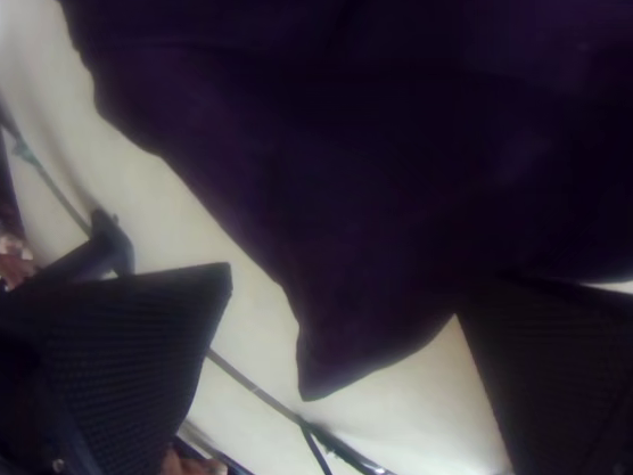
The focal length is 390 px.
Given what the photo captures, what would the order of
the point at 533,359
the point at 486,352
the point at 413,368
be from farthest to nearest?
the point at 413,368
the point at 486,352
the point at 533,359

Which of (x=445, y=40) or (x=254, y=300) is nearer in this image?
(x=445, y=40)

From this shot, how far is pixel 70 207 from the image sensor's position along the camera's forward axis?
0.283 meters

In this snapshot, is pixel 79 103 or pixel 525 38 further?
pixel 79 103

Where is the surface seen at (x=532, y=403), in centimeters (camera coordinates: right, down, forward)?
(4.6, 3.9, 7.2)

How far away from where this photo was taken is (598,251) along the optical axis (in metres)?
0.084

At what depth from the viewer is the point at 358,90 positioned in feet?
0.322

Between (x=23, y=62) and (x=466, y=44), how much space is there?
329mm

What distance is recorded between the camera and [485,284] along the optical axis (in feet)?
0.315

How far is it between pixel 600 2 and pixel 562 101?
2.7 cm

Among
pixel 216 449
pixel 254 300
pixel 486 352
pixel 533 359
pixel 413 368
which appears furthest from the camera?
pixel 216 449

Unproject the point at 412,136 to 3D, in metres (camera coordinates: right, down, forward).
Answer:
(0.025, -0.026, 0.096)

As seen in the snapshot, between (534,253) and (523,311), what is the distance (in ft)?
0.084

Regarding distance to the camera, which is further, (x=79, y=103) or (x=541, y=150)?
(x=79, y=103)

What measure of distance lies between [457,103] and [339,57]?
3.4cm

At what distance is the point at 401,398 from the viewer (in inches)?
7.15

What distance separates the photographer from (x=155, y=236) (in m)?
0.218

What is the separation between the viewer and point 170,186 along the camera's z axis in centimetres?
18.6

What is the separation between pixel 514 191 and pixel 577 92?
0.031 m

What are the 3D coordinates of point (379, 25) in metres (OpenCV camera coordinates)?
(0.016, -0.053, 0.088)

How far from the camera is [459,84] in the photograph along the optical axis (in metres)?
0.086

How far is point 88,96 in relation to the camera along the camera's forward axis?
0.192 metres

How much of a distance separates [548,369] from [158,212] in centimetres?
19.5
